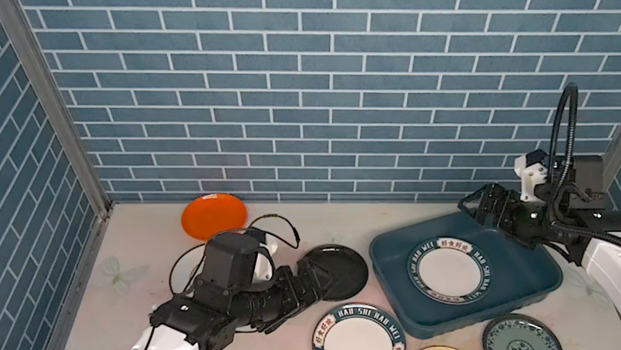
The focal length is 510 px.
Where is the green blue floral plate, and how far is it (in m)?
(524, 348), 0.993 m
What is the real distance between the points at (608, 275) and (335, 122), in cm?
66.8
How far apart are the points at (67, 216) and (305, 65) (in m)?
0.627
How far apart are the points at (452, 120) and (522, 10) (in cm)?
24.9
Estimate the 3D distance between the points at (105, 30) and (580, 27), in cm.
88.5
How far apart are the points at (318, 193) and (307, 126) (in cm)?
20.5
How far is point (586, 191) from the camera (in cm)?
69.2
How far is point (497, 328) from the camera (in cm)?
101.4
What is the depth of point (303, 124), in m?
1.120
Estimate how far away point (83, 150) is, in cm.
115.3
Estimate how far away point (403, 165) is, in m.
1.209
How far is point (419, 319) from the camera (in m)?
0.962
